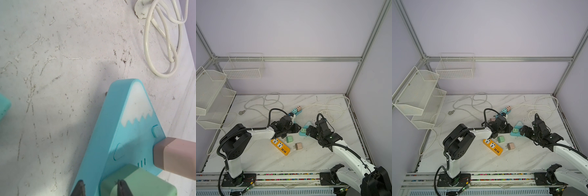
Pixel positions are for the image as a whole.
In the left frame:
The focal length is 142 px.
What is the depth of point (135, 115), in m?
0.145
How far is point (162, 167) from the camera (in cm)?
16.3
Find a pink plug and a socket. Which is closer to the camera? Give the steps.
Pink plug: pixel (179, 156), depth ~ 14.8 cm
Socket: pixel (143, 6), depth ~ 24.7 cm
Compare the depths: 14.8 < 24.7
Closer to the camera: pink plug
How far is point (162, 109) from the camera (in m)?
0.273
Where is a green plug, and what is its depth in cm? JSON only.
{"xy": [151, 193], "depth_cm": 10.0}
